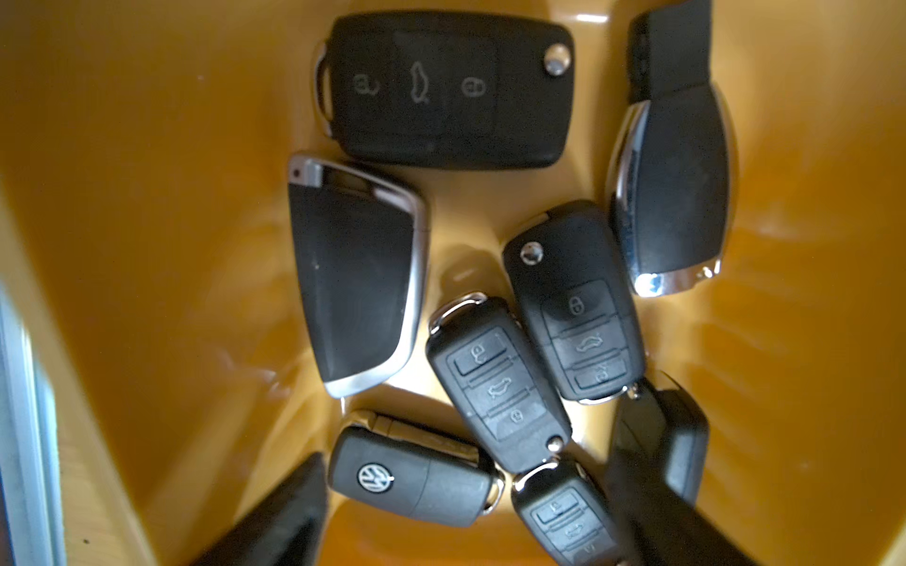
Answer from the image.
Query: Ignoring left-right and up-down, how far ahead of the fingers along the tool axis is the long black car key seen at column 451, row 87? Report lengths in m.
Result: 0.033
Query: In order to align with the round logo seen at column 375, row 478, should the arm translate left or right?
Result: left
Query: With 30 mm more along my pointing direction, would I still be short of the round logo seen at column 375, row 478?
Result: No
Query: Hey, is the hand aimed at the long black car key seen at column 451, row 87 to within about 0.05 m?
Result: No
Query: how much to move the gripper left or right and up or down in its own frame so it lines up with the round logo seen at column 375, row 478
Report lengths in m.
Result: left 0.034, then down 0.029
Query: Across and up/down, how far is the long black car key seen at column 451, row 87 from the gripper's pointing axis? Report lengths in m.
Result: left 0.003, then up 0.094
